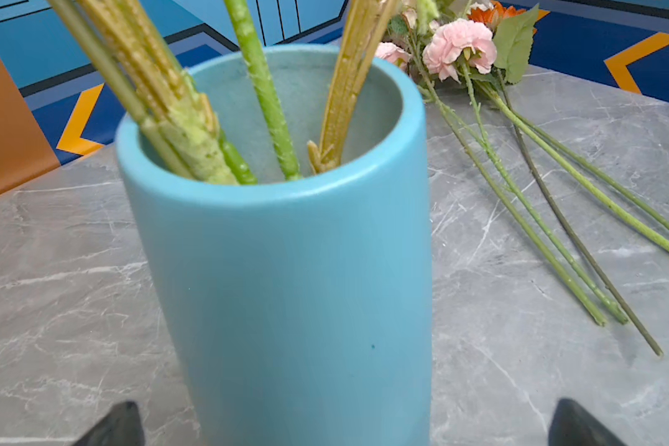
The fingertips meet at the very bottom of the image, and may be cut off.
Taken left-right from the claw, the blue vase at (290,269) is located 0.01 meters left.
